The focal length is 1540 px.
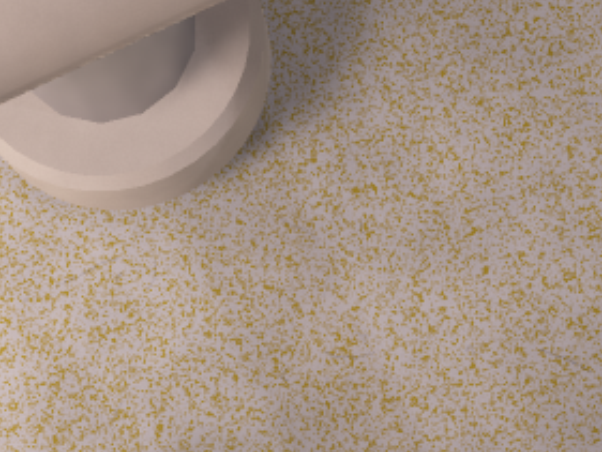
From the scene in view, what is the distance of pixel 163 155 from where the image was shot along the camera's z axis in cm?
47.3

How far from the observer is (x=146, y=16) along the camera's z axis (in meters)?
0.387

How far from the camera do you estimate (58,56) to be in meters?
0.386

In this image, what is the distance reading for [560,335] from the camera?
0.489m

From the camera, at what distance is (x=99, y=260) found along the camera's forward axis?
0.504 meters

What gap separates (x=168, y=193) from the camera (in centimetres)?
49.4

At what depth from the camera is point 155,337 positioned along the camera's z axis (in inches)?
19.57
